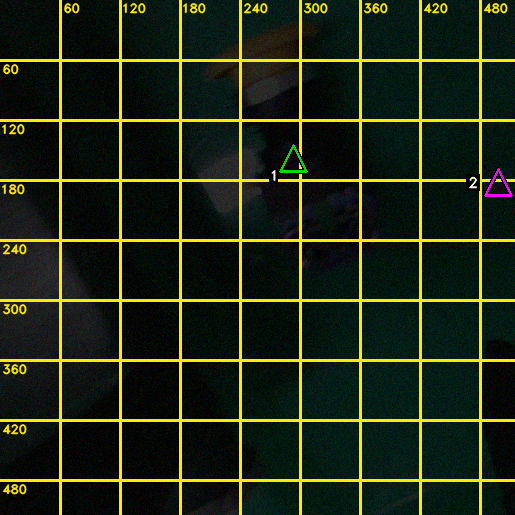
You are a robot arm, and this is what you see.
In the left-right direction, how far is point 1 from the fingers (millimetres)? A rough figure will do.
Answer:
left 12
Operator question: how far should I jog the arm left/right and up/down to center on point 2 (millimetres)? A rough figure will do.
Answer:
right 65 and up 15
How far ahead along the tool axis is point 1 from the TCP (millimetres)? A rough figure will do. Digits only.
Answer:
82
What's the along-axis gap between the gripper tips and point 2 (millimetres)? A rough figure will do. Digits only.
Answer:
111
